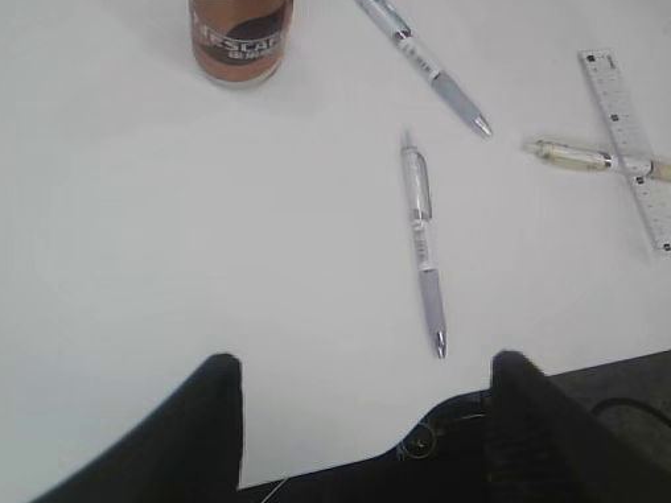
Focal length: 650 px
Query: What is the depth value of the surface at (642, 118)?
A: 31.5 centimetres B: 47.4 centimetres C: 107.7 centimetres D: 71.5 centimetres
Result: B
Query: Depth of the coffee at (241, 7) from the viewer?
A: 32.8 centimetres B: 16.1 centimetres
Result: A
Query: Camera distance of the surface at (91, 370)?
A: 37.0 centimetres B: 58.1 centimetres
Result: A
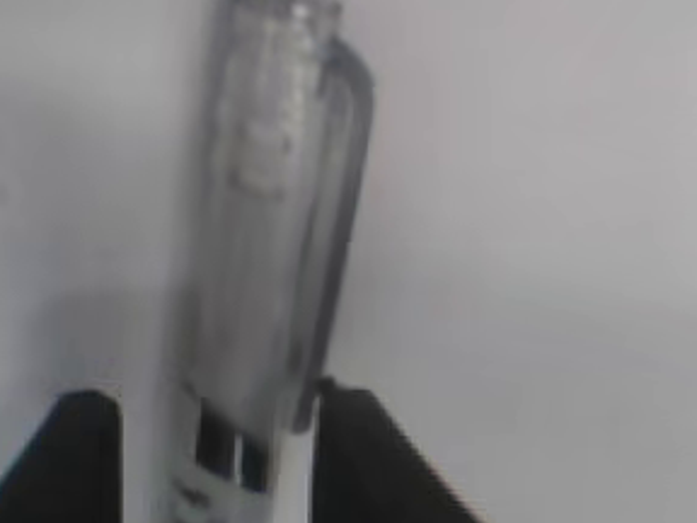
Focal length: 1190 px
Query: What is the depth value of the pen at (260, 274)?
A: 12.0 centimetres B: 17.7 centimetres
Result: A
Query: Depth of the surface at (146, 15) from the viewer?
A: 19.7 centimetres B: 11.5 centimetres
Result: B
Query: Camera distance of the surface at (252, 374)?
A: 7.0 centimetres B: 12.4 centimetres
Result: B
